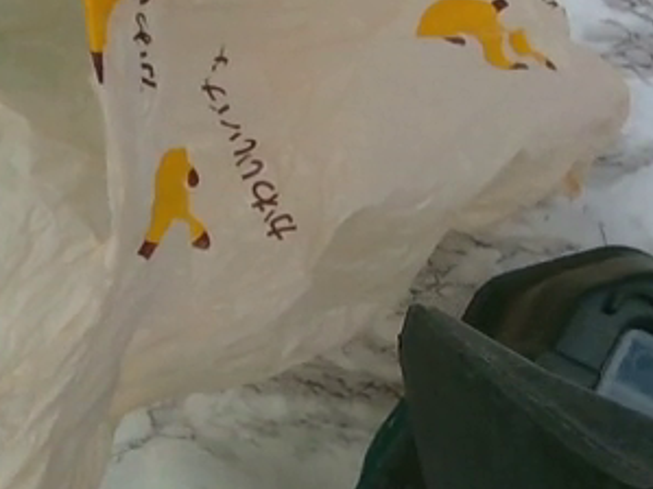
### Checking: how far is the point at (492, 247) from my camera right now?
a) 27.9 inches
b) 17.3 inches
b

### what's the gap in depth from the point at (407, 435) to the point at (619, 42)
a) 5.5 inches
b) 2.0 inches
c) 3.3 inches
d) 9.0 inches
a

### Does the bag seen at (199, 60) fall at a range of less than 20 inches from the camera?
a) No
b) Yes
b

### does the camera sit more than 6.4 inches from the point at (501, 404)
a) Yes
b) No
b

### From the viewpoint of this shot, is the point at (577, 459) under 8 inches away?
a) Yes
b) No
a

### Has the point at (455, 350) got more than 9 inches of space between it and the camera?
a) No
b) Yes
a

